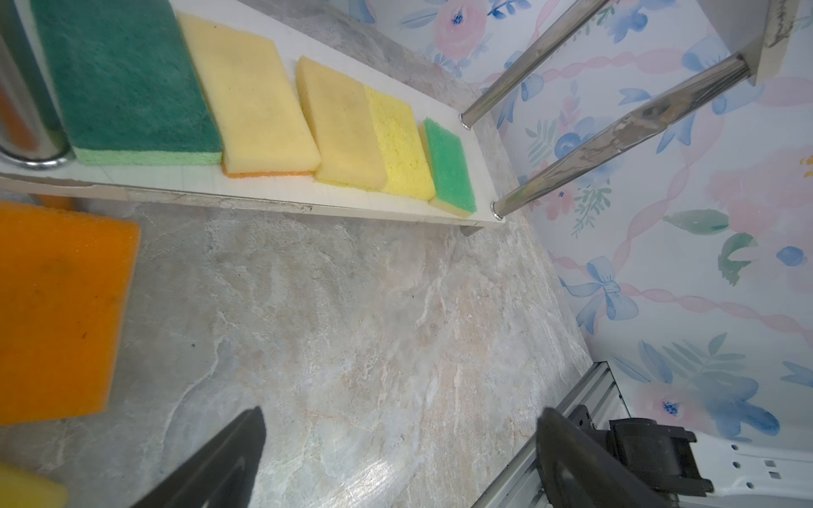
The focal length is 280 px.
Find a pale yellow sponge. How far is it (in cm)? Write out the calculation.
Location: (269, 145)
Edge pixels: (231, 28), (275, 174)
Span in pixels = sqrt((275 - 231)^2 + (174 - 28)^2) = 152 px
True span ≈ 11.8 cm
Depth = focal length * true span / span in pixels = 280 * 11.8 / 152 = 21.7 cm
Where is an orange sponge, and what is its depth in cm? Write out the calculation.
Location: (66, 252)
Edge pixels: (69, 211), (69, 416)
Span in pixels = 416 - 211 = 205 px
True span ≈ 11.7 cm
Depth = focal length * true span / span in pixels = 280 * 11.7 / 205 = 16.0 cm
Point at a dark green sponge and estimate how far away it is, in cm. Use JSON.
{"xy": [136, 117], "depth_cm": 16.7}
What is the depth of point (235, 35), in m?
0.228
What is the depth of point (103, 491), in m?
0.166
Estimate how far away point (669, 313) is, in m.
0.589
